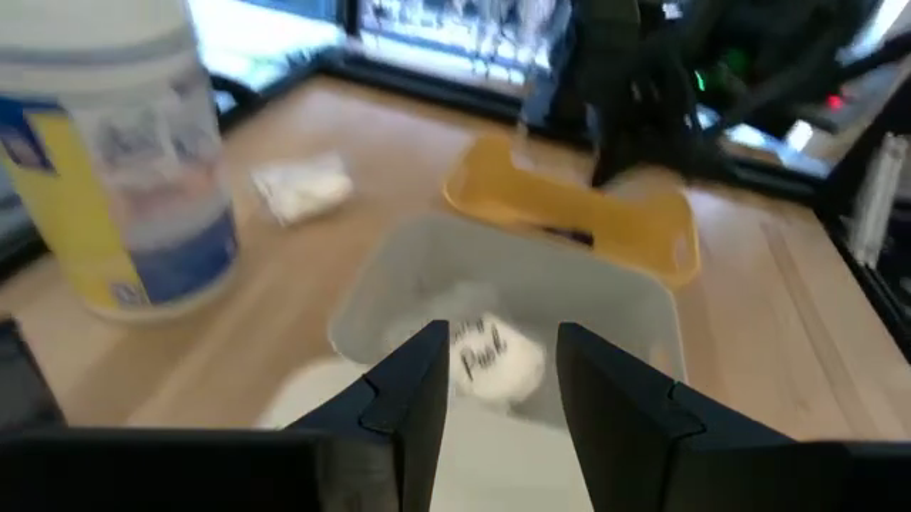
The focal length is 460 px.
Looking down the gripper's axis, the fingertips are behind the grey rectangular tray near (429, 263) by 23 centimetres.
For the fingers to line up with the grey rectangular tray near (429, 263), the hand should shift 3 centimetres left.
